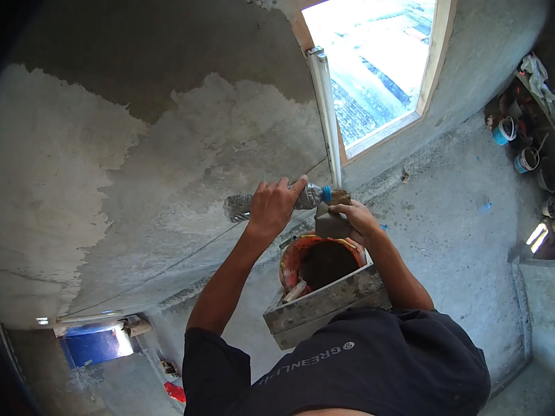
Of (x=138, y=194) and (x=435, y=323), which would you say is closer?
(x=435, y=323)

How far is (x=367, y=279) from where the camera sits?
45.0 cm

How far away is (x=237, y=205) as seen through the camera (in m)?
0.44

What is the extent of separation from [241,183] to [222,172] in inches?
6.17

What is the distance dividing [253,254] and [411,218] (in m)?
2.17

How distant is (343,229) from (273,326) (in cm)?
32.0

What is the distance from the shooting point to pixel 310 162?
3.754 feet

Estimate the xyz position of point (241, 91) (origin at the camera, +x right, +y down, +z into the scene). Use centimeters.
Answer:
(-11.2, -33.9, 55.4)

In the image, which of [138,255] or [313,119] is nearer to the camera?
[313,119]

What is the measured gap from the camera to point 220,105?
0.56m

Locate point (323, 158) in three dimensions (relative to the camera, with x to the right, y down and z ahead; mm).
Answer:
(259, -279, 1170)

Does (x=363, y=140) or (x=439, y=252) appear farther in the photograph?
(x=439, y=252)

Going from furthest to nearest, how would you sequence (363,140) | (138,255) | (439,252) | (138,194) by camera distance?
(439,252) > (363,140) > (138,255) > (138,194)

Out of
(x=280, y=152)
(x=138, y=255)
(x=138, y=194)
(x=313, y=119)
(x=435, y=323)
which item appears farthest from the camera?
(x=138, y=255)

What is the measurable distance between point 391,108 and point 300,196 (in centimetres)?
208.3

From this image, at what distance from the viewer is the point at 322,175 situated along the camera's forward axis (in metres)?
1.37

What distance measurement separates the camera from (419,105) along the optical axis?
3.616ft

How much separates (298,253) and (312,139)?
0.55 m

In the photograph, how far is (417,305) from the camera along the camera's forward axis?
0.33 metres

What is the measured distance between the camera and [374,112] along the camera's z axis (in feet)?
6.98

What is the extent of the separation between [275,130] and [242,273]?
23.45 inches

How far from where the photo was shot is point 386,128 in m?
1.26

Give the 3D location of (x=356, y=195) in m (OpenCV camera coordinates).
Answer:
(0.856, -0.141, 2.209)
